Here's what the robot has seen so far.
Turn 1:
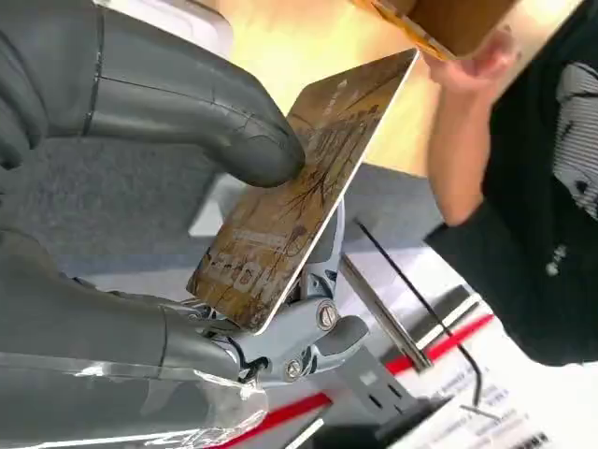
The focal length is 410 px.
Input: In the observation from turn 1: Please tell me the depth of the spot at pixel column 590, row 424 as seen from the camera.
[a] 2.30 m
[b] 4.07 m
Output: [b]
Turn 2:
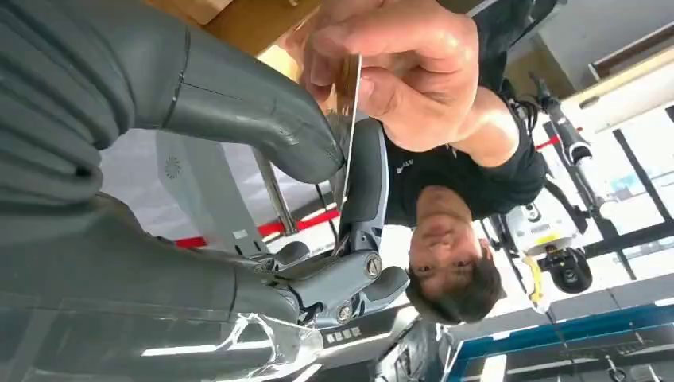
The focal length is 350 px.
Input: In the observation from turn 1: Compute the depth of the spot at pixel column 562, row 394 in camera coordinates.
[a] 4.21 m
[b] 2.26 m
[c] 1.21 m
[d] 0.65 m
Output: [a]
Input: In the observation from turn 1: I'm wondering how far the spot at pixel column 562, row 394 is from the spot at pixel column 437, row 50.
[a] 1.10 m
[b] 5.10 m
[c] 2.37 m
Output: [b]
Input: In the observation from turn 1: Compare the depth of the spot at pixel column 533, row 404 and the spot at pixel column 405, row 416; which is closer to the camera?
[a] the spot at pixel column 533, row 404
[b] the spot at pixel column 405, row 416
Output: [b]
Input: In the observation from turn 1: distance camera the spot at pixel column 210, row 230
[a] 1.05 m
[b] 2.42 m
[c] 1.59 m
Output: [c]
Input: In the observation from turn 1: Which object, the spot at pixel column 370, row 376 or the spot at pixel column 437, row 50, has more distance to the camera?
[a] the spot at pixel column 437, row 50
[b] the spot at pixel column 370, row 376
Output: [b]
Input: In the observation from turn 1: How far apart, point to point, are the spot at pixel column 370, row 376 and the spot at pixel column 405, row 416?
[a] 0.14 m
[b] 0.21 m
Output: [a]
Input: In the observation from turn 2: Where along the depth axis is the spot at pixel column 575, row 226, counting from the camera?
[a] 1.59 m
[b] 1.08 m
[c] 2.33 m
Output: [a]
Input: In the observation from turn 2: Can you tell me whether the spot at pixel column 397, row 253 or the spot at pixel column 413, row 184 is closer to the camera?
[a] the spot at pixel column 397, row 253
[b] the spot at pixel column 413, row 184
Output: [b]
